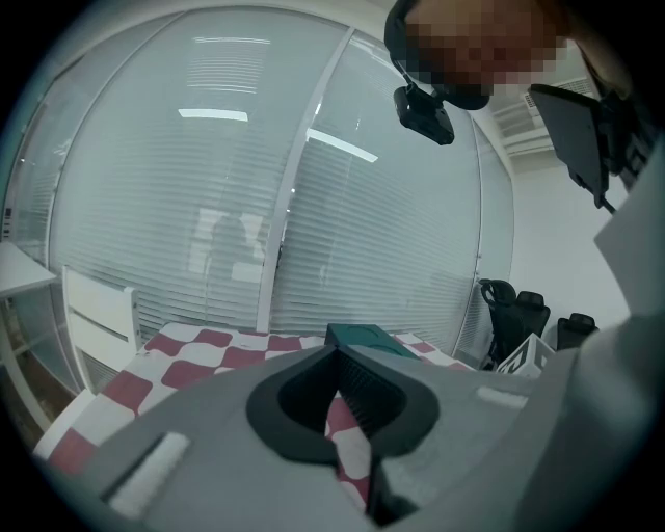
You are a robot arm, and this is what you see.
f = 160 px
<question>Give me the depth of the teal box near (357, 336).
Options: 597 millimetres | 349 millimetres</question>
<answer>349 millimetres</answer>
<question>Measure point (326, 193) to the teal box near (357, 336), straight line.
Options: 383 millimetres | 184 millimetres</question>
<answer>383 millimetres</answer>
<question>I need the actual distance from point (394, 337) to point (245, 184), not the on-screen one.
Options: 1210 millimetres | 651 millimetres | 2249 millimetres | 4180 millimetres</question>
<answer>651 millimetres</answer>
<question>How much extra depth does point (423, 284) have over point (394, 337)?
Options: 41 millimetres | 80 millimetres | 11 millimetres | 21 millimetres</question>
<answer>80 millimetres</answer>
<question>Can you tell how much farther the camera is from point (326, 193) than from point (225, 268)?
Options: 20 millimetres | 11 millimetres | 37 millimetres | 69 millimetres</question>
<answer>69 millimetres</answer>
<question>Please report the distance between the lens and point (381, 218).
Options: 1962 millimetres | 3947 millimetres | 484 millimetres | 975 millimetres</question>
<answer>484 millimetres</answer>
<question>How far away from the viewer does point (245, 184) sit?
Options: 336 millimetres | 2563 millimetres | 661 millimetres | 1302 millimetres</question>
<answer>336 millimetres</answer>
